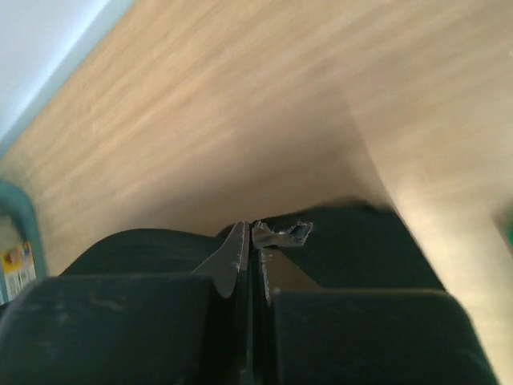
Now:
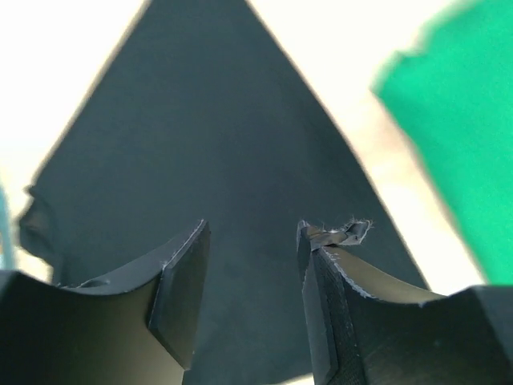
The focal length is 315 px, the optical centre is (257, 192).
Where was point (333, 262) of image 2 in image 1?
on the gripper
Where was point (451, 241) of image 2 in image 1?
out of view
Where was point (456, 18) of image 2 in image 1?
out of view
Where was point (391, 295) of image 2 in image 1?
on the gripper
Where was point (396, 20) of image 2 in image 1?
out of view
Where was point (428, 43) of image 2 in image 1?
out of view
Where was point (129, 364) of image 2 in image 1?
on the gripper
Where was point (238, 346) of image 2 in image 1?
out of view
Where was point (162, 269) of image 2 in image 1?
on the gripper
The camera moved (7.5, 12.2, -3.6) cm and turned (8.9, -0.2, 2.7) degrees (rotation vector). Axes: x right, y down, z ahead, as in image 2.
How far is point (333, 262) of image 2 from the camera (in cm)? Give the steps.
Match in image 1: it moves with the camera, so can't triangulate
Depth ≈ 8.9 cm
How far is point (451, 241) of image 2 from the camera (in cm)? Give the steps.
Match in image 1: out of view, so can't triangulate
Depth ≈ 22.6 cm
